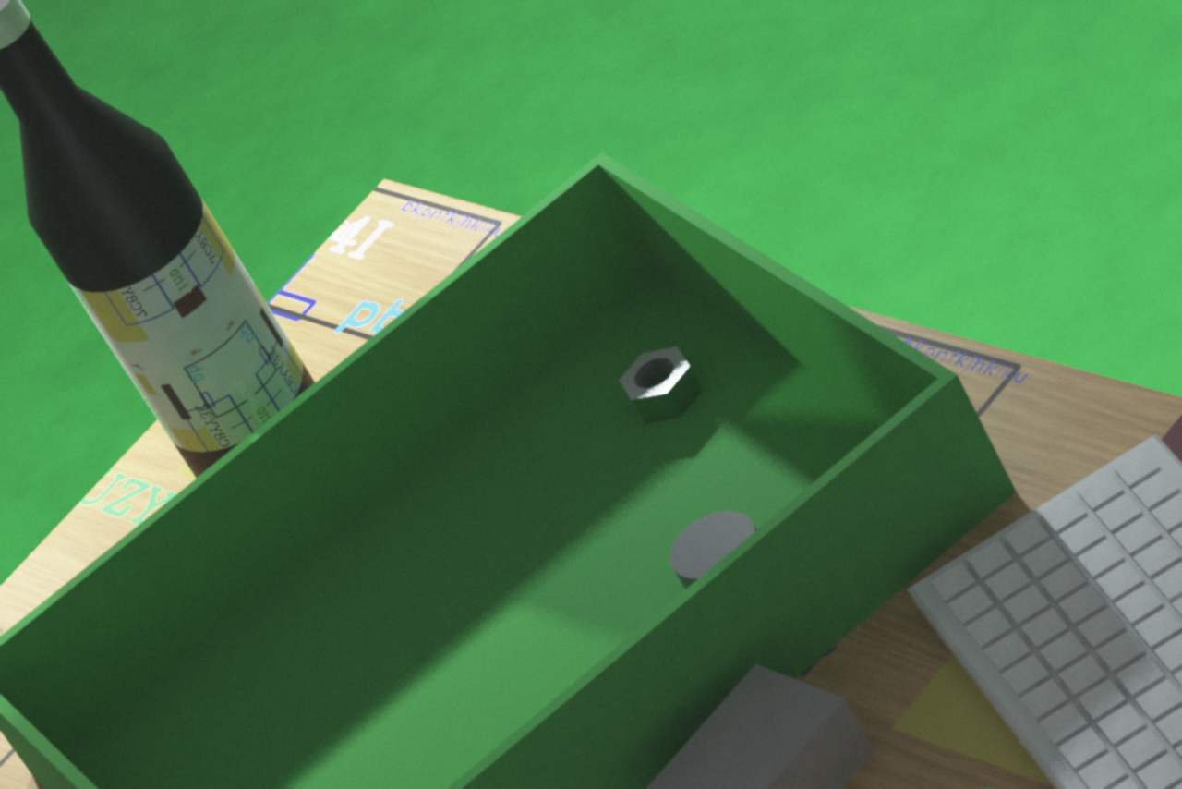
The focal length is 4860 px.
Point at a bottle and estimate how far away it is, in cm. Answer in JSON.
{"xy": [145, 257], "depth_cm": 230.4}
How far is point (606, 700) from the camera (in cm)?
209.5
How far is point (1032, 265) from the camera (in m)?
3.393
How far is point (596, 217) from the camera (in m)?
2.369
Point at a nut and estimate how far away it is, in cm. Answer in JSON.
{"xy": [660, 385], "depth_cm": 230.5}
